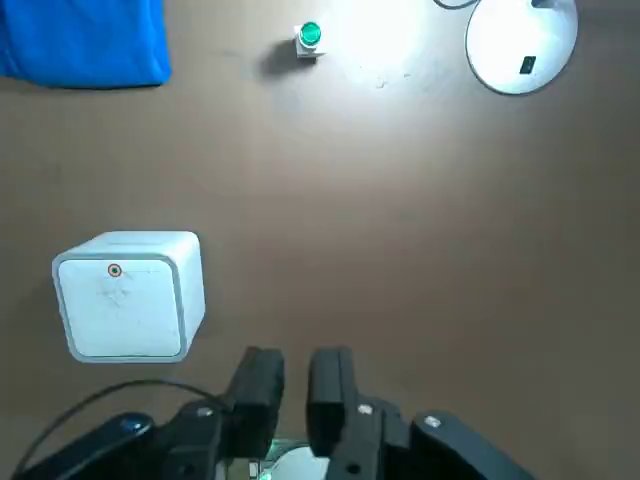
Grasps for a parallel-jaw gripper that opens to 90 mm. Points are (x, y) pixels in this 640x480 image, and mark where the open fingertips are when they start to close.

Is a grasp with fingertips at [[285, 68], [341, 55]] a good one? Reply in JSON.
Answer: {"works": false, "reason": "slips"}

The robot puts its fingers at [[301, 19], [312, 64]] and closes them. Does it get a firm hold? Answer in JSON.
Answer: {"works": true}

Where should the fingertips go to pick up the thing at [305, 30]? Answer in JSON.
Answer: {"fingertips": [[286, 40], [332, 41]]}

